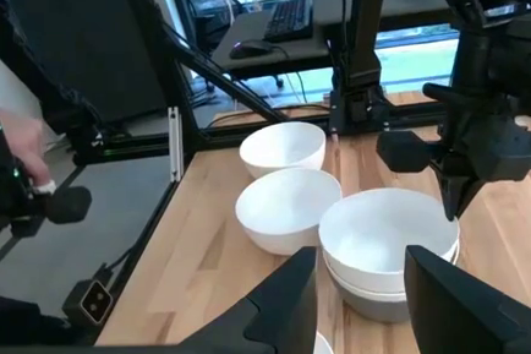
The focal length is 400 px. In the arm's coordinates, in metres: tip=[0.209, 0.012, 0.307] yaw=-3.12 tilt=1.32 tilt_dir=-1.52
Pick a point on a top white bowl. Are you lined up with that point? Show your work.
Top white bowl: pixel (388, 233)
Where the gripper would land if it went straight down: below the image
Gap right in the image ~ 0.037 m
Gap up in the image ~ 0.304 m
Image right, in the arm's axes = (cos(yaw), sin(yaw)) = (cos(-3.12), sin(-3.12)) = (-1.000, -0.022)
Image up, in the arm's axes = (-sin(yaw), cos(yaw)) = (0.022, -1.000)
Move = gap right * image right + gap up * image up = 0.037 * (-1.000, -0.022) + 0.304 * (0.022, -1.000) = (-0.030, -0.305) m
Goal = tip + move = (0.209, 0.012) + (-0.030, -0.305) = (0.179, -0.293) m
Distance to move = sqrt((-0.030)**2 + (-0.305)**2) = 0.306 m
Lined up (within 0.02 m)? 0.306 >= 0.02, so no
